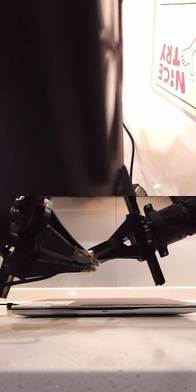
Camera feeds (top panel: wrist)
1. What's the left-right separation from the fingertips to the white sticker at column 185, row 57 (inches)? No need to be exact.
Should be 2 inches right.
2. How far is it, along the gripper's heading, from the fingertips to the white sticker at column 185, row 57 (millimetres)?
117 millimetres.
